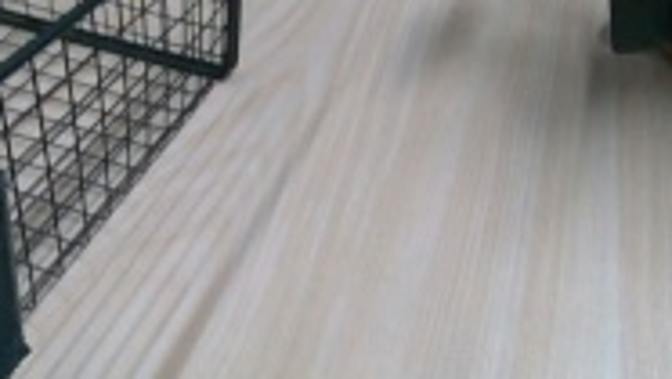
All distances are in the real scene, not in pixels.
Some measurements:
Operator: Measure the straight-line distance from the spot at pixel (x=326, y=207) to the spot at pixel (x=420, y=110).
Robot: approximately 7.3 cm
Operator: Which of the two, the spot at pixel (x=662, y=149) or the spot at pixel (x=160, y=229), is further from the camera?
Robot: the spot at pixel (x=662, y=149)
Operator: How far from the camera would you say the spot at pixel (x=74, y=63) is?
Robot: approximately 31.3 cm
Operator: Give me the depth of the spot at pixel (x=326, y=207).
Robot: approximately 26.2 cm
